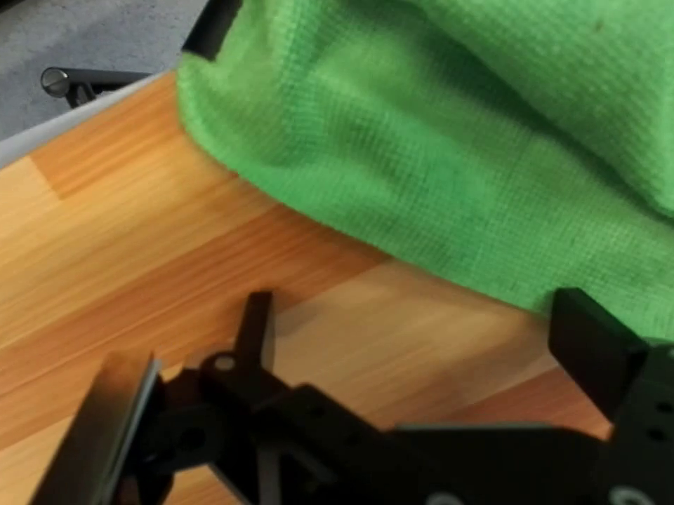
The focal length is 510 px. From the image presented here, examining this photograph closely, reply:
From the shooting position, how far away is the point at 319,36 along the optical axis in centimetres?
12.8

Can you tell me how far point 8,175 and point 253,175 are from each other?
0.072 meters

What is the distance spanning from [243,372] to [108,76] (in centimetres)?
30.7

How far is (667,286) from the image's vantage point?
0.153 m

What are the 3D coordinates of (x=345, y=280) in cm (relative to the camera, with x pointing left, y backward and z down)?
(-0.2, -15.8, 0.9)

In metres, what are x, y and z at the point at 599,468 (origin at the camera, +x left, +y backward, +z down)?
(-0.038, -0.076, 0.031)

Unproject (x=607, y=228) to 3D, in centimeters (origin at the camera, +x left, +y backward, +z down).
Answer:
(-7.6, -14.7, -0.7)

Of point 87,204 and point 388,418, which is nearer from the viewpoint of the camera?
point 87,204

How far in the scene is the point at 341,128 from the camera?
13.6 centimetres

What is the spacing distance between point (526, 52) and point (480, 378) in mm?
100

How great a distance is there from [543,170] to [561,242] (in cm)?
2.2

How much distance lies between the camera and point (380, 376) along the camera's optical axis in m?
0.168

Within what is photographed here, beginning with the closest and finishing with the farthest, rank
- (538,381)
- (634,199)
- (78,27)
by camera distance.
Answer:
(634,199) → (538,381) → (78,27)

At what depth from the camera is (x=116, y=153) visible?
146 mm

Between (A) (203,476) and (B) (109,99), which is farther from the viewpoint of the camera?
(A) (203,476)

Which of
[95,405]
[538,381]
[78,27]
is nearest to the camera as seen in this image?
[95,405]

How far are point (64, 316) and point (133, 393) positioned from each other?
7.4 cm

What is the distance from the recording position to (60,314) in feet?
0.520

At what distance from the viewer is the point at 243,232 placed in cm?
15.3

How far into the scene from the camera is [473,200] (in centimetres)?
14.5

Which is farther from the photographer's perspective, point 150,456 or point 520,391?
point 520,391

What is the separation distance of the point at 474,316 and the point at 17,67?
29.51 inches

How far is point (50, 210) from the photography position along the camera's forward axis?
15.0cm
